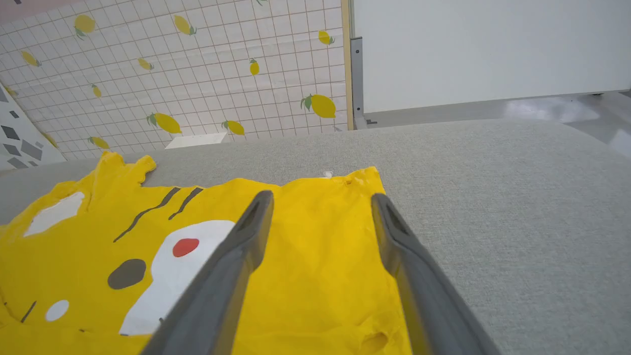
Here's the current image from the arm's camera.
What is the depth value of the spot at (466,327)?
0.055 m.
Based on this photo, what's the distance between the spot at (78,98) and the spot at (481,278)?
1.260 m.
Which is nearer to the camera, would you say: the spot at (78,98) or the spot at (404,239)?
The spot at (404,239).
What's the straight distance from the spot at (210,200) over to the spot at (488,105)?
1.157 m.
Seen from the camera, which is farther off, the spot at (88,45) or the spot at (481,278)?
The spot at (88,45).
